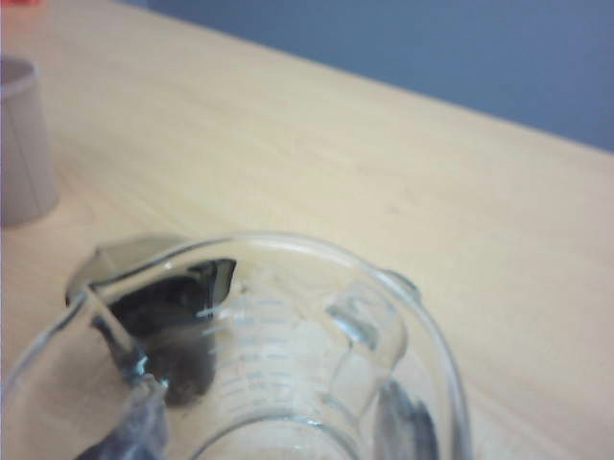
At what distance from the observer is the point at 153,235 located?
11.37 inches

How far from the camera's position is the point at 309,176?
1.200 feet

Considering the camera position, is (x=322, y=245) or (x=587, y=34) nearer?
(x=322, y=245)

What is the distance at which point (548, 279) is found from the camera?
29.3cm

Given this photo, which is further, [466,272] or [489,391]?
[466,272]

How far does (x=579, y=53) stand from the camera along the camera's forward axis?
1.388 feet

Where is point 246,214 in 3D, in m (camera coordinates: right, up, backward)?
(-0.049, 0.011, -0.320)

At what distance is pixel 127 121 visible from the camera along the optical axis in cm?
41.2

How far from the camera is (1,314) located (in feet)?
0.76

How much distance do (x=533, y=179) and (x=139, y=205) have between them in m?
0.33

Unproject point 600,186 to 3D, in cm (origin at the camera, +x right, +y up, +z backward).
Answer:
(25.9, 3.8, -39.5)

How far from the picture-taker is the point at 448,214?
341mm

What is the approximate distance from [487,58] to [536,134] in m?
0.10

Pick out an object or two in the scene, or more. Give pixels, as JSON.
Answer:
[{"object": "clear measuring cup", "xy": [289, 364]}]

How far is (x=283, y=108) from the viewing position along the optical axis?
46.3 cm

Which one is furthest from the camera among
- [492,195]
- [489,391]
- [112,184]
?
[492,195]

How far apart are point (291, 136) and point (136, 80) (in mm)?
203

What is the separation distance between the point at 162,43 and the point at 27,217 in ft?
1.25
